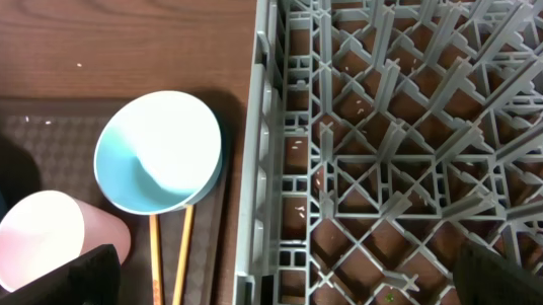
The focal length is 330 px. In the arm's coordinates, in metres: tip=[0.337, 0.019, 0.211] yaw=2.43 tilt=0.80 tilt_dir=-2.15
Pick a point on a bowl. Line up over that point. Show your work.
Bowl: pixel (156, 162)
Going straight down, the gripper lands at: (318, 274)
Gap right in the picture ≈ -0.166 m
Gap up in the picture ≈ 0.107 m
Picture right, in the arm's axes = (cos(yaw), sin(yaw)) = (cos(2.43), sin(2.43)) = (-0.757, 0.653)
Picture up, in the arm's axes = (-sin(yaw), cos(yaw)) = (-0.653, -0.757)
Move = gap right * picture right + gap up * picture up = -0.166 * (-0.757, 0.653) + 0.107 * (-0.653, -0.757) = (0.056, -0.189) m
New position = tip + move = (0.337, 0.019) + (0.056, -0.189) = (0.393, -0.170) m
Distance to move = sqrt(0.056^2 + (-0.189)^2) = 0.197 m
Lined up before moving (within 0.02 m)? 0.197 >= 0.02, so no
